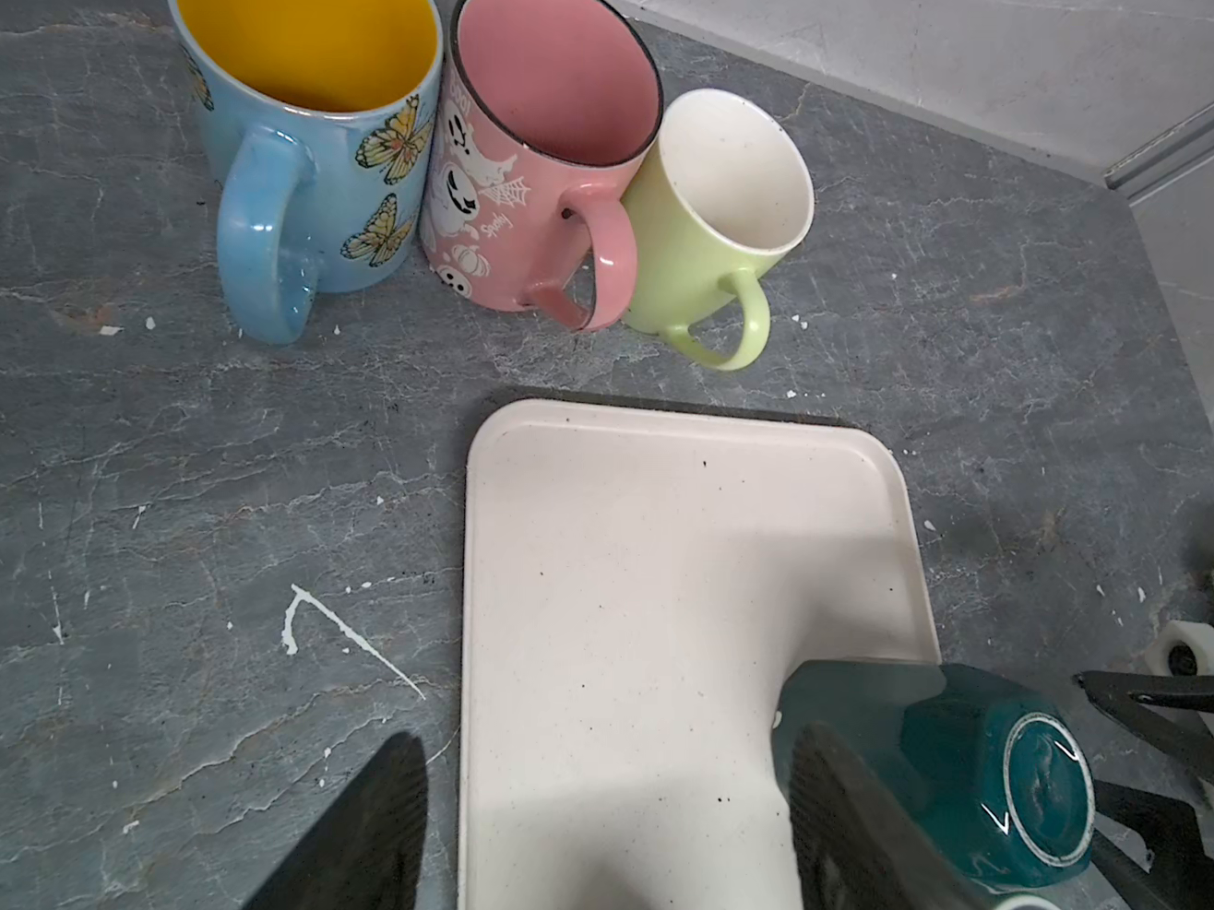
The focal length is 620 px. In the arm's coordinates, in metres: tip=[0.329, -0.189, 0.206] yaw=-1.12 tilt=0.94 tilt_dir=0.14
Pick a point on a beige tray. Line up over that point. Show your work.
Beige tray: at (689, 551)
Spot straight below the gripper: (432, 731)
Offset right in the picture: about 0.122 m
Offset up in the picture: about 0.079 m
Picture right, in the arm's axes = (cos(yaw), sin(yaw)) = (cos(-1.12), sin(-1.12)) = (0.436, -0.900)
Picture up, in the arm's axes = (-sin(yaw), cos(yaw)) = (0.900, 0.436)
Move = offset right * picture right + offset up * picture up = 0.122 * (0.436, -0.900) + 0.079 * (0.900, 0.436) = (0.124, -0.075) m
Goal = tip + move = (0.329, -0.189) + (0.124, -0.075) = (0.453, -0.264) m
Length of the move = sqrt(0.124^2 + (-0.075)^2) = 0.145 m
Lined up before moving (within 0.02 m)? 0.145 >= 0.02, so no
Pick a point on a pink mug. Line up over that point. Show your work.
Pink mug: at (548, 125)
Spot straight below the gripper: (432, 731)
Offset right in the picture: about 0.017 m
Offset up in the picture: about 0.254 m
Picture right, in the arm's axes = (cos(yaw), sin(yaw)) = (cos(-1.12), sin(-1.12)) = (0.436, -0.900)
Picture up, in the arm's axes = (-sin(yaw), cos(yaw)) = (0.900, 0.436)
Move = offset right * picture right + offset up * picture up = 0.017 * (0.436, -0.900) + 0.254 * (0.900, 0.436) = (0.236, 0.095) m
Goal = tip + move = (0.329, -0.189) + (0.236, 0.095) = (0.565, -0.094) m
Length of the move = sqrt(0.236^2 + 0.095^2) = 0.254 m
Lined up before moving (within 0.02 m)? 0.254 >= 0.02, so no
